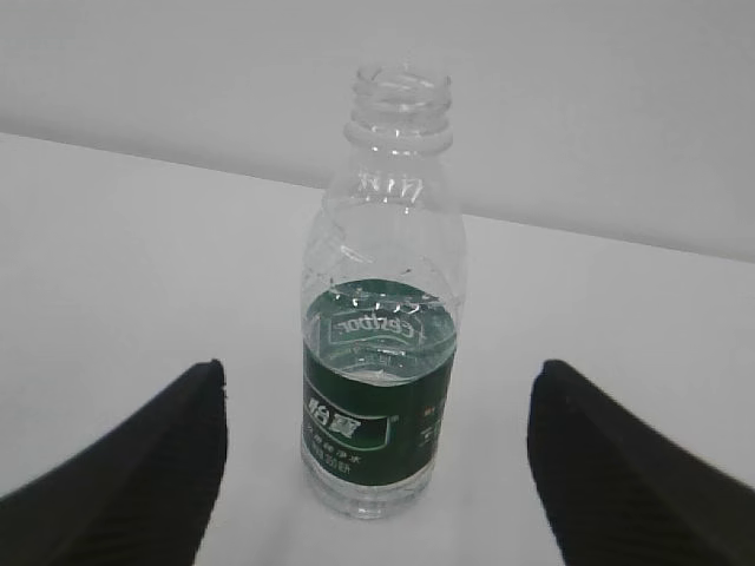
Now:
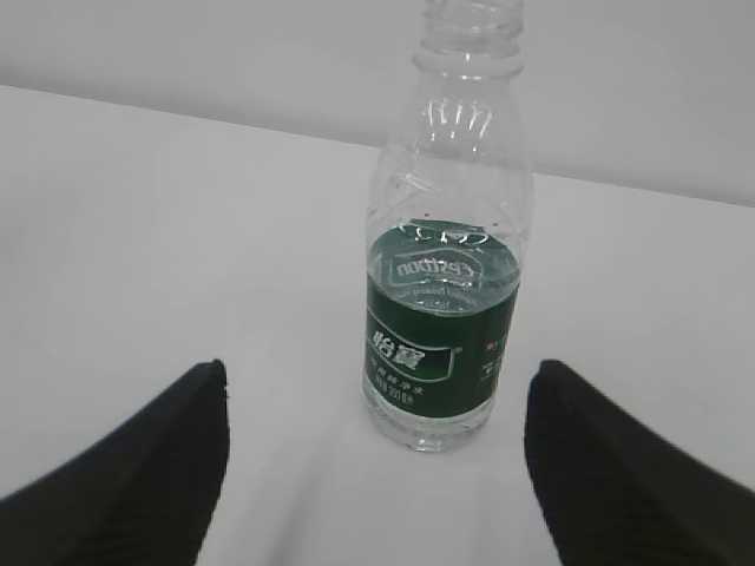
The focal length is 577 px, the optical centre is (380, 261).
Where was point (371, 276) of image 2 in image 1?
[306, 342]
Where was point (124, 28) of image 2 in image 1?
[60, 70]
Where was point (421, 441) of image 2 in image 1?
[360, 509]
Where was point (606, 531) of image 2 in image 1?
on the gripper
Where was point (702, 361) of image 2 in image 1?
[636, 411]
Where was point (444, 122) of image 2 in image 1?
[376, 193]
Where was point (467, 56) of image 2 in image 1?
[397, 132]
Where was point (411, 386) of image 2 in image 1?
[347, 454]
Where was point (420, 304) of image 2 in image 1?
[355, 373]
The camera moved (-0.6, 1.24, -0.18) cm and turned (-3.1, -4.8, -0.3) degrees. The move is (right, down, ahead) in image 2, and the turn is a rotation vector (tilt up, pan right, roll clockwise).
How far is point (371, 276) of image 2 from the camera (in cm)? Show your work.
In image 1: (306, 342)
Lens distortion: small
Without the rotation = (306, 342) rotated by (3.1, 4.8, 0.3) degrees = (355, 310)
Shift in y = 310 - 276 = 34 px
Pixels from centre = 310 - 261 = 49 px
Depth = (focal length * move down - pixels from centre * move ahead) / shift = (577 * 1.24 - 49 * (-0.18)) / 34 = (715.48 - (-8.82)) / 34 = 724.3 / 34 = 21.3 cm
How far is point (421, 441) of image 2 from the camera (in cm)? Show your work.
In image 1: (360, 509)
Lens distortion: small
Without the rotation = (360, 509) rotated by (3.1, 4.8, 0.3) degrees = (407, 473)
Shift in y = 473 - 441 = 32 px
Pixels from centre = 473 - 261 = 212 px
Depth = (focal length * move down - pixels from centre * move ahead) / shift = (577 * 1.24 - 212 * (-0.18)) / 32 = (715.48 - (-38.16)) / 32 = 753.64 / 32 = 23.6 cm
